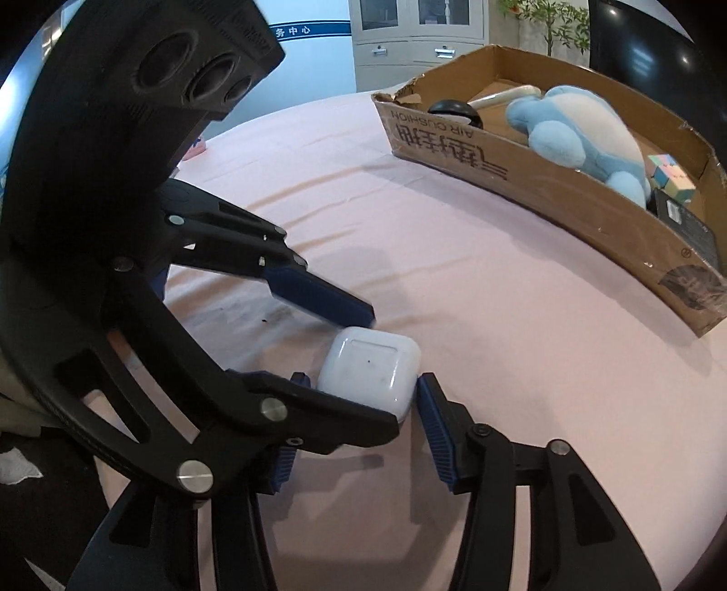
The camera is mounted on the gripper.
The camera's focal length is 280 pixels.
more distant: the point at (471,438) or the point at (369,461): The point at (369,461).
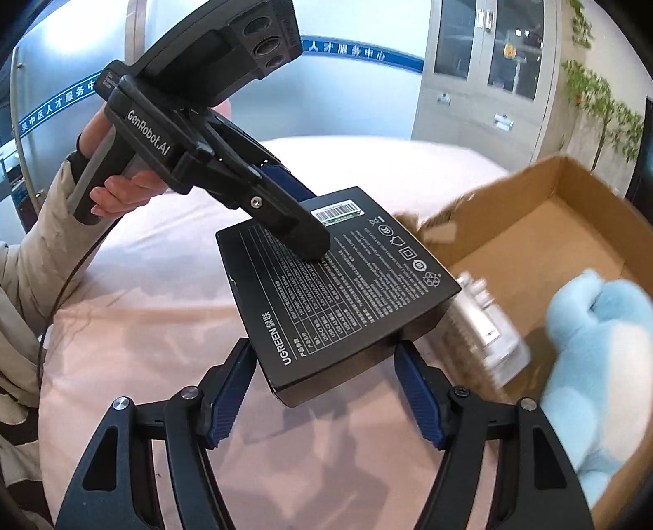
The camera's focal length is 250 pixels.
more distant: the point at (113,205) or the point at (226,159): The point at (113,205).
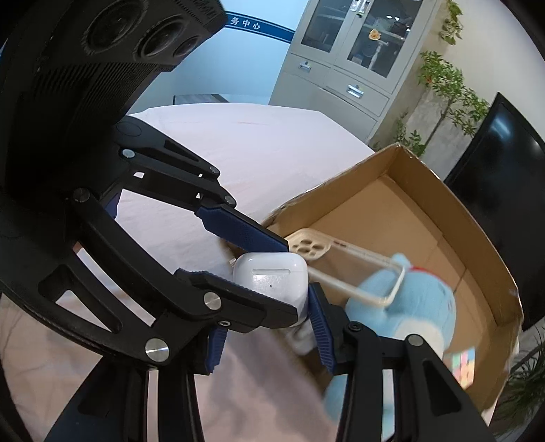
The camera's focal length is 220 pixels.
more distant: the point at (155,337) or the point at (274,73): The point at (274,73).
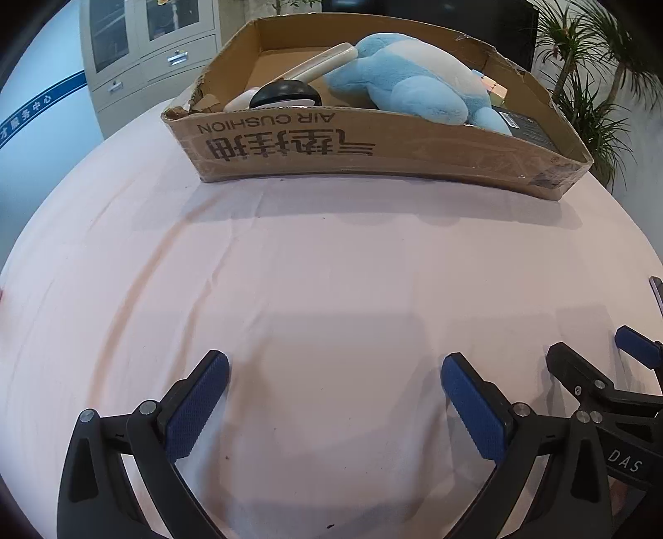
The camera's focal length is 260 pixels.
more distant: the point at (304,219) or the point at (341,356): The point at (304,219).
